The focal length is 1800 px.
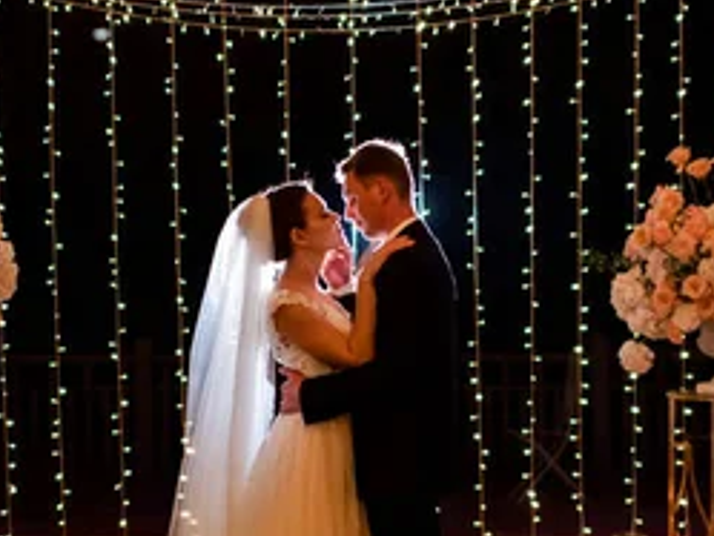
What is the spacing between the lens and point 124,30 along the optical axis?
13.8m

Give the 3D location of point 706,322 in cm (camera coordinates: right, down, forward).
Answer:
(119, 19, 616)

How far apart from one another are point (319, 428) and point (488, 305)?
9303 millimetres

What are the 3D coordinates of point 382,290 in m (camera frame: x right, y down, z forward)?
(0.07, 0.06, 4.70)

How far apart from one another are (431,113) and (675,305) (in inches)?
318

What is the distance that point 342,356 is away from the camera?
477 centimetres

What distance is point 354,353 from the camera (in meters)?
4.75

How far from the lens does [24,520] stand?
1025cm

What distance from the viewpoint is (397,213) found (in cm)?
486

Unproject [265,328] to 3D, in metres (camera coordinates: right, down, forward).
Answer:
(-0.25, 0.17, 4.94)

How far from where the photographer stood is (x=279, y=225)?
16.0 ft

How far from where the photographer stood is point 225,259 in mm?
5007

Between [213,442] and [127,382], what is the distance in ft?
24.3

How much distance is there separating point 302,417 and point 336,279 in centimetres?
56

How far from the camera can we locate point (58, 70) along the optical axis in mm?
13592

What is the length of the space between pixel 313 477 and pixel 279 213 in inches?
28.5

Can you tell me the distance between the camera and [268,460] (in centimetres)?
479
